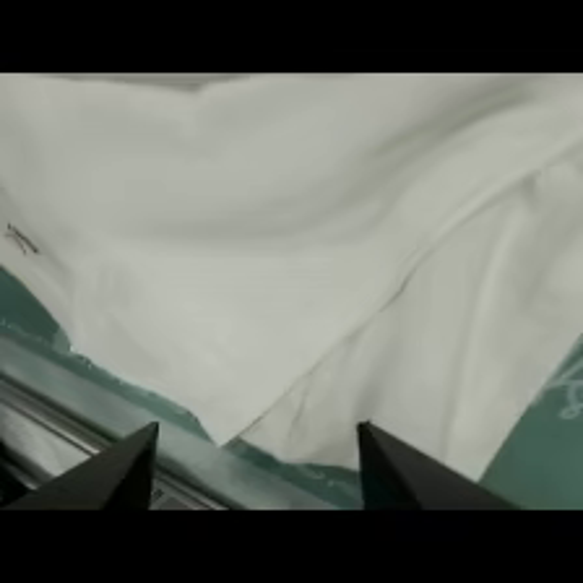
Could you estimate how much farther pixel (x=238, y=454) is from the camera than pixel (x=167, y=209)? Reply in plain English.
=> 7cm behind.
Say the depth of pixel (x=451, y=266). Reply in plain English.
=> Somewhere near 24cm.
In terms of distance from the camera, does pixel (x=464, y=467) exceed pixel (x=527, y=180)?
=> Yes
